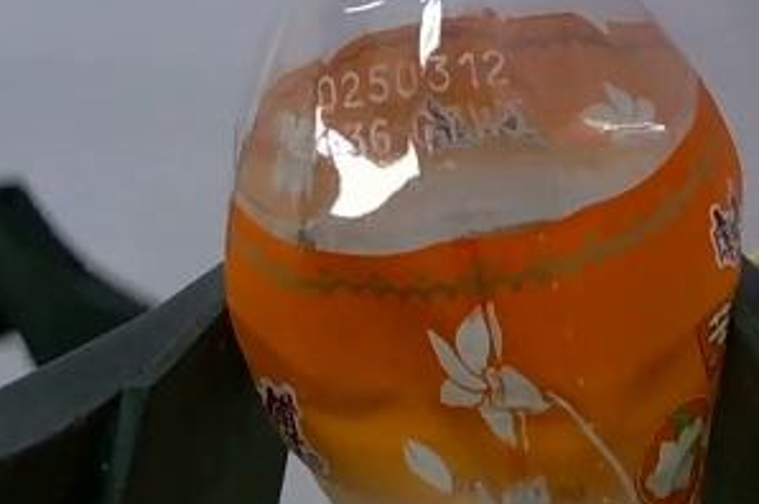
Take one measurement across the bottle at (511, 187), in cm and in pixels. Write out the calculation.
Physical size ≈ 5.5 cm
Opposite edges: (232, 197), (738, 180)
Size in the image = √((738 - 232)² + (197 - 180)²) = 506 px
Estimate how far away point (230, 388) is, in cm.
10.7
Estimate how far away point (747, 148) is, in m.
0.790
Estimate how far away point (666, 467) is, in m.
0.110
